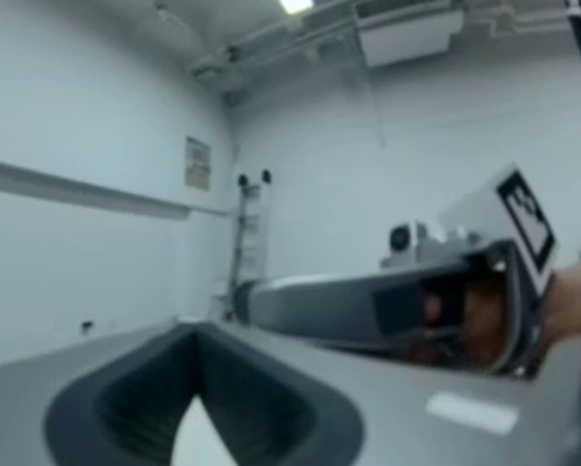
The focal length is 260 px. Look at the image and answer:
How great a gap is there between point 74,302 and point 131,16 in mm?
2518

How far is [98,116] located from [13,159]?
2.472 ft

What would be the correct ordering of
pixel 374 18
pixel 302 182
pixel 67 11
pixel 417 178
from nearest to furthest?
pixel 67 11 → pixel 374 18 → pixel 417 178 → pixel 302 182

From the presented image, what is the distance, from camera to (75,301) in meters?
1.438

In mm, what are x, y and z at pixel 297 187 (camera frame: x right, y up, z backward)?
(89, 506, -3020)

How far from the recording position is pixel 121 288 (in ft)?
5.947

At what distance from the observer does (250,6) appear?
1995 millimetres

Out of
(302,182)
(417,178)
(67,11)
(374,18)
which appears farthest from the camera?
(302,182)

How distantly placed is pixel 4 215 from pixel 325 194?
9.337 feet

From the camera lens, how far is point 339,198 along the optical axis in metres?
2.864

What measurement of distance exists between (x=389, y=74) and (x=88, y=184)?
3160 millimetres

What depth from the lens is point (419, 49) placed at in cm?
229.6

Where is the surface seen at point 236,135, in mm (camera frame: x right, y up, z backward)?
(-670, 1297, -3299)

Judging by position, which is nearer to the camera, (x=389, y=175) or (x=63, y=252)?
(x=63, y=252)

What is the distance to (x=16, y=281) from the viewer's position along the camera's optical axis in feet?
3.412

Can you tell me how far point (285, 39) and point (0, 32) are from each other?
260.6 centimetres

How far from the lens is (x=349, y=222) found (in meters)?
2.824

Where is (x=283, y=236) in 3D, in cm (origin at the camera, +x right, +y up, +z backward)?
(-7.5, -4.1, -305.1)

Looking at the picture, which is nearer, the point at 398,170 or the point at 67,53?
the point at 67,53

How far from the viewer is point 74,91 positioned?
1253mm

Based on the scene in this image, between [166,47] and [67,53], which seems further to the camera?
[166,47]

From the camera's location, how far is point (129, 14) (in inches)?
60.21

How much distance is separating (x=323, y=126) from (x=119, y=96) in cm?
217.8
